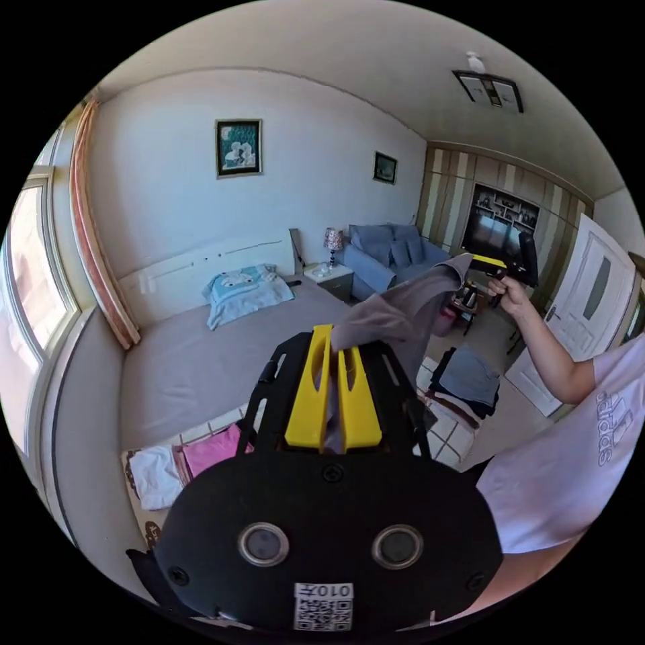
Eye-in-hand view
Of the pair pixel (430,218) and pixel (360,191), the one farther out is pixel (430,218).
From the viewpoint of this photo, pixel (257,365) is 5.5 feet away.
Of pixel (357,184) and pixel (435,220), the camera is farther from pixel (435,220).
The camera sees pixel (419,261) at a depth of 15.1 feet.
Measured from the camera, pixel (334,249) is 11.3 feet away.
